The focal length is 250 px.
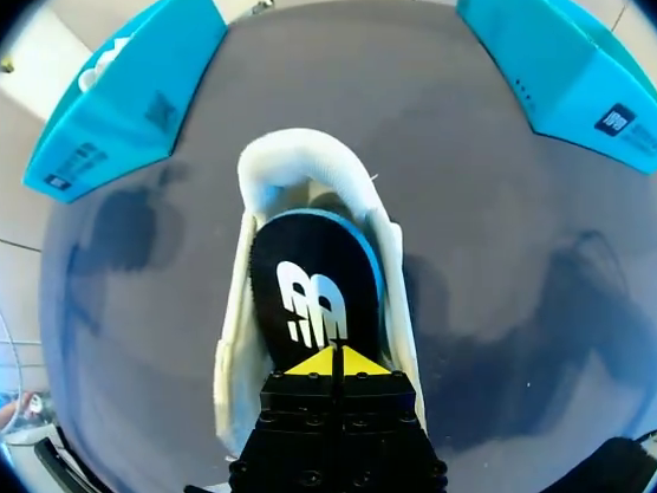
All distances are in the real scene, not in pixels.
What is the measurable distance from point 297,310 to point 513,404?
203 mm

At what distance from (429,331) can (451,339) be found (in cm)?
2.0

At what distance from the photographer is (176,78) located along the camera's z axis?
0.214 metres

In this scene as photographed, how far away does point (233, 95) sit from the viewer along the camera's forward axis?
242 millimetres

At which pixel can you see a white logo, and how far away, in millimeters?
[311,285], 99 millimeters

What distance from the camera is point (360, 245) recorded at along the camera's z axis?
0.285 feet

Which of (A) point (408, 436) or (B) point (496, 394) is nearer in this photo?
(A) point (408, 436)

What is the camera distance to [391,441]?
0.170 ft

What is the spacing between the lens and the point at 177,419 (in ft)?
0.575

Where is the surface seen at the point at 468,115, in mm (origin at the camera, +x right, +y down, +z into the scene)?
(136, -132, 193)

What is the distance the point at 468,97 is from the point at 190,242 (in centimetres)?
31.4

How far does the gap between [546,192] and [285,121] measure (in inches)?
10.41

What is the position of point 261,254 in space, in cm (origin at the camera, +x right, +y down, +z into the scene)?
(-2.8, 0.3, 10.1)

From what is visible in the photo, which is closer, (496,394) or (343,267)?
(343,267)

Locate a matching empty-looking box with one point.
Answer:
(559, 60)

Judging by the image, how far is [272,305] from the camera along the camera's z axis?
0.107 metres

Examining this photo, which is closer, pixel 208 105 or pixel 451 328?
pixel 451 328

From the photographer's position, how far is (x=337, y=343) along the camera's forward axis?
0.106m

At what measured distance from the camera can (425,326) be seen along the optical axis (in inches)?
6.46
